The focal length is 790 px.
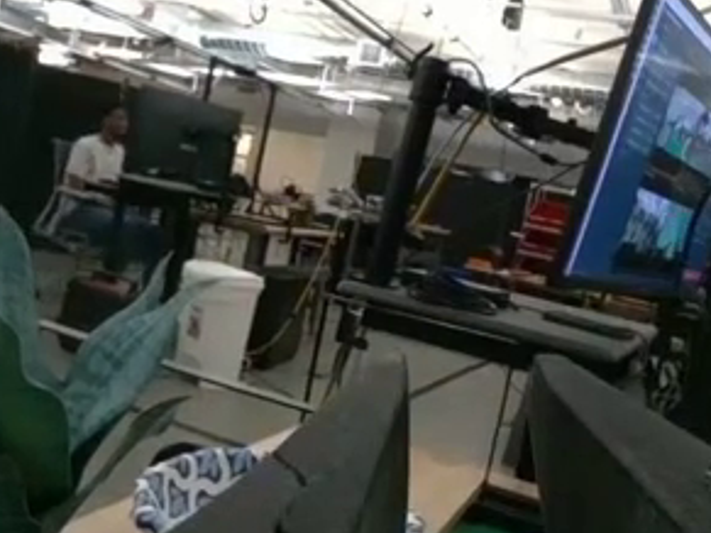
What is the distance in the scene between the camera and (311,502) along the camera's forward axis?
0.067m

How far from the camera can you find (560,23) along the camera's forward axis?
201.03 inches

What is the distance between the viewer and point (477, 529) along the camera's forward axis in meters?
0.740

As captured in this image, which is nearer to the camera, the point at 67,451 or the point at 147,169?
the point at 67,451

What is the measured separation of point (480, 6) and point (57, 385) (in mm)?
5217

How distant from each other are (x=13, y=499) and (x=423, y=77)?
3.709ft

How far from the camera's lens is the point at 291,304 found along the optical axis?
4.869m

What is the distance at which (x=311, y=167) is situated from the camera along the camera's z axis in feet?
18.476

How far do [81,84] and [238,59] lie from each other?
107.6 centimetres

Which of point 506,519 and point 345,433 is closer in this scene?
point 345,433

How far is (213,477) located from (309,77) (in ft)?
17.482

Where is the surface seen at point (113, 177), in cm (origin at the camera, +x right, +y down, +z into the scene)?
(-150.2, -55.9, 501.7)

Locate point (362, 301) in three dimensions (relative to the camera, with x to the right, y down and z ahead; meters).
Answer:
(0.014, 0.058, 1.305)

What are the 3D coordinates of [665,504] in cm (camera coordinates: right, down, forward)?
(2.6, 2.0, 6.4)

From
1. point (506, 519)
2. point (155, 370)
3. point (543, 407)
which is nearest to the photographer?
point (543, 407)

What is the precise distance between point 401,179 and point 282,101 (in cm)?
445.2

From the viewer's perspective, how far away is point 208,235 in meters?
5.267

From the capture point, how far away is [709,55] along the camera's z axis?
1231 mm

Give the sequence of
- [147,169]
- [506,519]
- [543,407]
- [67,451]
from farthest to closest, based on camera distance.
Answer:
[147,169] > [506,519] > [67,451] > [543,407]

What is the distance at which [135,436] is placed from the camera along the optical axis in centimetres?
37.4

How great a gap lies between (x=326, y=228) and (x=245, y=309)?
1.205 metres

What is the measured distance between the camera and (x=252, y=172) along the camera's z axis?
5647 mm

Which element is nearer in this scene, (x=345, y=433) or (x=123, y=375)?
(x=345, y=433)
